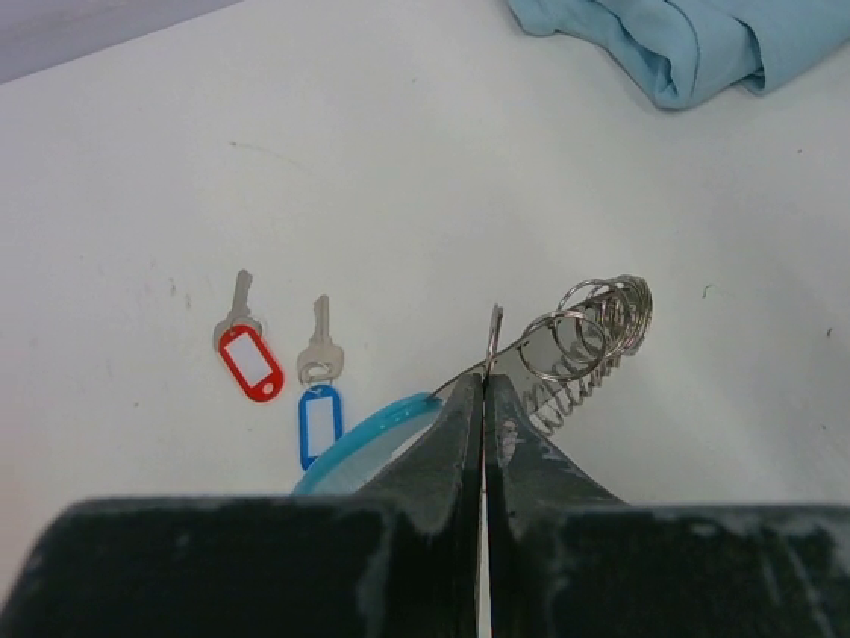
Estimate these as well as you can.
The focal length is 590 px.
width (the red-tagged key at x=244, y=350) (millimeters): 22
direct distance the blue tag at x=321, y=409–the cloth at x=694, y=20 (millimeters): 313
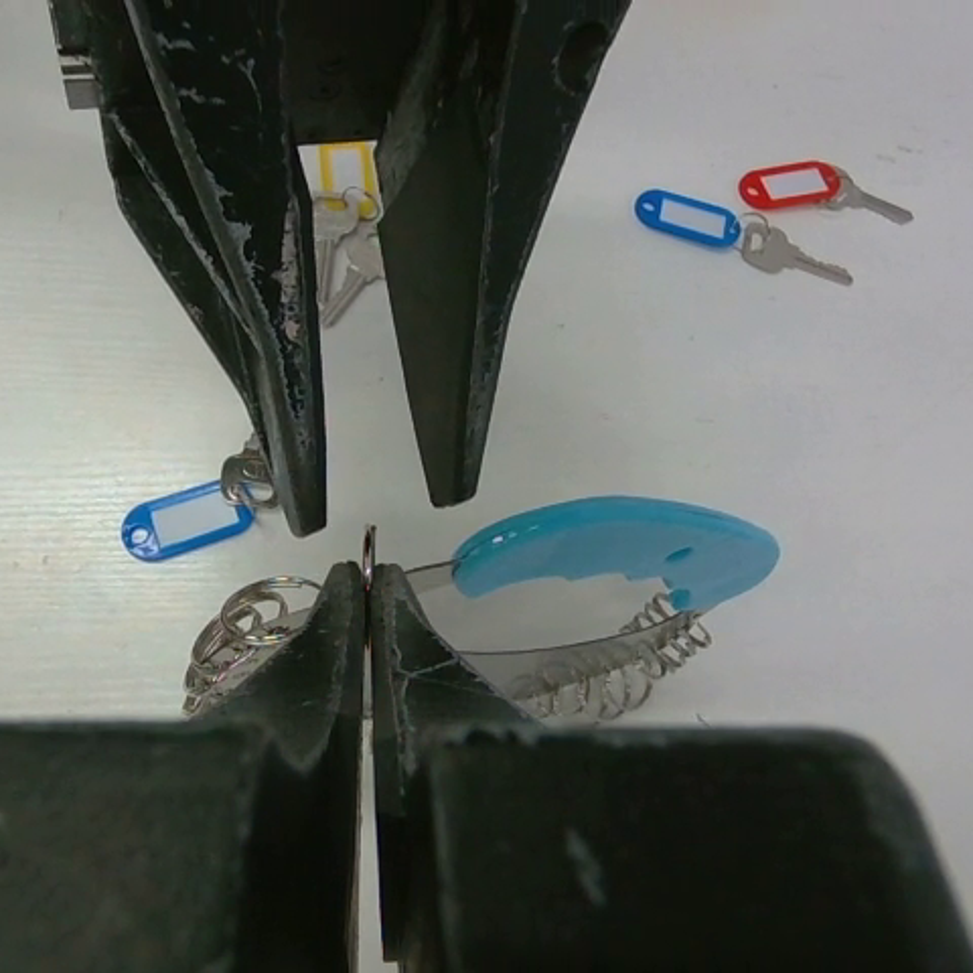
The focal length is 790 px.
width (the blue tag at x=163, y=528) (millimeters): 21
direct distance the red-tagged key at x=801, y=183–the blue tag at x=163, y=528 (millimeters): 327
